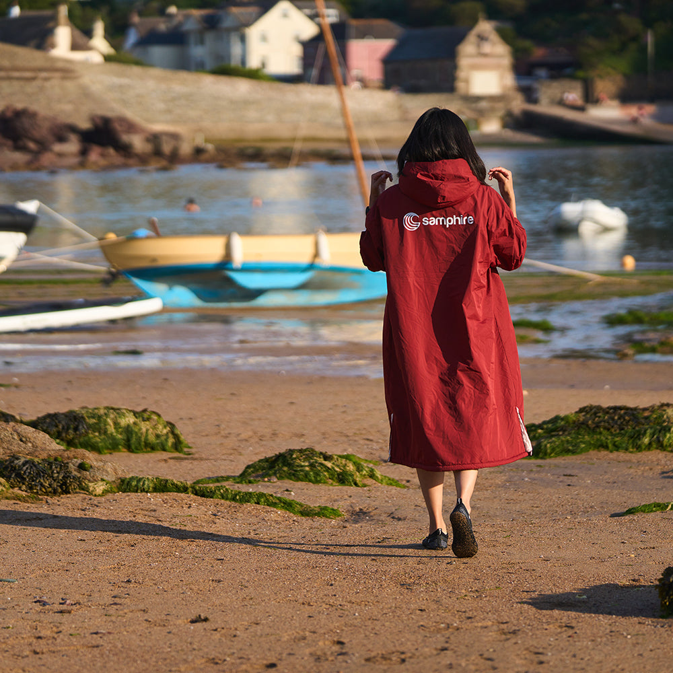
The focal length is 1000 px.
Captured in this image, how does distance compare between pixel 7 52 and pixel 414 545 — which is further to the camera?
pixel 7 52

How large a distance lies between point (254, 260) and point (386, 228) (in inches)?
432

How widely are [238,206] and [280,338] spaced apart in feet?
78.1

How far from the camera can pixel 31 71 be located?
70.0 m

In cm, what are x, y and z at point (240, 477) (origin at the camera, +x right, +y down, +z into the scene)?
(-53, 78, 554)

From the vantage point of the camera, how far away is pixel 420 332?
384cm

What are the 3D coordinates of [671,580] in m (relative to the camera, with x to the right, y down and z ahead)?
(1.11, 0.81, 3.29)

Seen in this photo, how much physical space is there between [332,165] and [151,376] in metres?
51.9

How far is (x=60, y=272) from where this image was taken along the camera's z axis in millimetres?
18469

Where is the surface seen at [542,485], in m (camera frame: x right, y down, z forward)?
(1.15, 0.83, 5.55)

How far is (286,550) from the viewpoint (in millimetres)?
4223

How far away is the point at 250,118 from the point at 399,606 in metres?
75.1

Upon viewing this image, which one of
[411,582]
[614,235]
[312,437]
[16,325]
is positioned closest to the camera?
[411,582]

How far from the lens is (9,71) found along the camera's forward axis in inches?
2741

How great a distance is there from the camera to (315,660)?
2998 millimetres

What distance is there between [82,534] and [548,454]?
3112 millimetres

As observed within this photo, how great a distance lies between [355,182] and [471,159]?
4367 centimetres

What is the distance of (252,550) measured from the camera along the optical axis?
420 cm

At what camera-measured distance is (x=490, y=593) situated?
141 inches

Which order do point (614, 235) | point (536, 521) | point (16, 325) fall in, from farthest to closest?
point (614, 235), point (16, 325), point (536, 521)

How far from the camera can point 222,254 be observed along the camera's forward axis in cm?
1461

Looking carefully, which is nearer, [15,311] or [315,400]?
[315,400]

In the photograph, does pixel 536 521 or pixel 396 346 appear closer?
pixel 396 346
